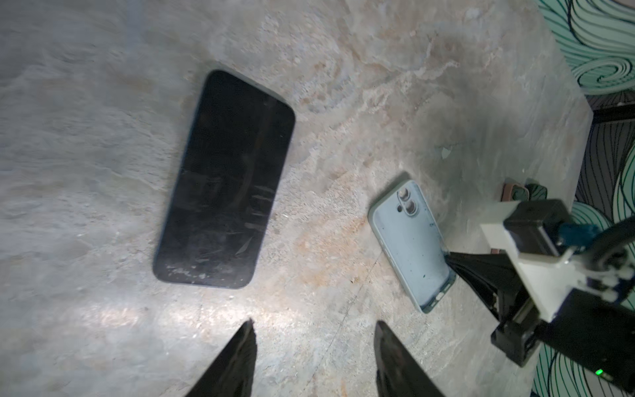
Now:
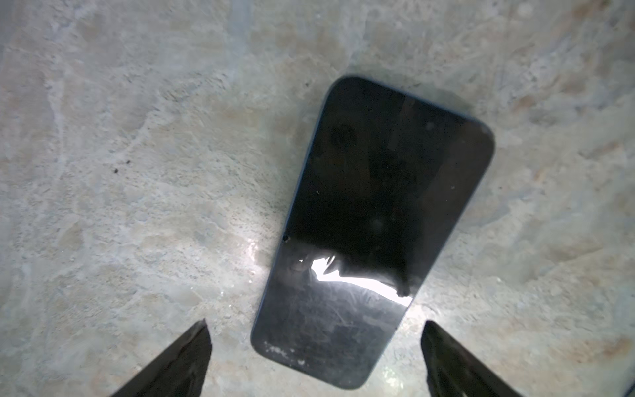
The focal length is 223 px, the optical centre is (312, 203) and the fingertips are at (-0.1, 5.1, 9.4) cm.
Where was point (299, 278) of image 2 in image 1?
[195, 202]
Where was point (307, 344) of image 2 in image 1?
[206, 257]
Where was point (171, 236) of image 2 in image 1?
[51, 185]
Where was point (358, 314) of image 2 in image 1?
[241, 222]
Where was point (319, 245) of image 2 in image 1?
[209, 175]
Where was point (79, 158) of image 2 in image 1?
out of view
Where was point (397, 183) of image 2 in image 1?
[253, 133]
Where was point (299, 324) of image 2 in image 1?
[198, 241]
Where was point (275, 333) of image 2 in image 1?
[178, 255]
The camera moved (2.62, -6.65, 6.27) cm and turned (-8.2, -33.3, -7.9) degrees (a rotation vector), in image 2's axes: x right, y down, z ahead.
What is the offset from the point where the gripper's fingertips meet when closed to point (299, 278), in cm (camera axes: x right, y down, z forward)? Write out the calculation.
In image 1: (195, 202)
Lens distortion: small
Corrected for the turn = (195, 202) rotated by (8.2, 33.3, 7.9) degrees = (336, 165)
Parallax in y = 165 − 278 = -113 px
Pixels from centre = 165 − 203 = -38 px
Depth = (focal length × move down − pixels from centre × move ahead) / parallax = (223 × (-6.65) − (-38) × 6.27) / (-113) = (-1482.95 − (-238.26)) / (-113) = -1244.69 / (-113) = 11.0 cm
Right of the camera ≈ -0.7 cm
Down from the camera ≈ 3.4 cm
From the fingertips = (right, down, depth) − fingertips = (-0.7, 3.4, 11.0) − (-0.1, 5.1, 9.4) = (-0.6, -1.7, 1.6) cm
If I closed now, would that point be between the fingertips? no
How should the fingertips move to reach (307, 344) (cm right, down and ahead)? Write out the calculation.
In image 1: (206, 257)
Lens distortion: small
Corrected for the turn = (206, 257) rotated by (8.2, 33.3, 7.9) degrees = (340, 215)
Parallax in y = 215 − 344 = -129 px
Pixels from centre = 215 − 203 = 12 px
Depth = (focal length × move down − pixels from centre × move ahead) / parallax = (223 × (-6.65) − 12 × 6.27) / (-129) = (-1482.95 − 75.24) / (-129) = -1558.19 / (-129) = 12.1 cm
Right of the camera ≈ -0.3 cm
Down from the camera ≈ 7.1 cm
From the fingertips = (right, down, depth) − fingertips = (-0.3, 7.1, 12.1) − (-0.1, 5.1, 9.4) = (-0.2, 2.0, 2.7) cm
If I closed now, would that point be between the fingertips? no
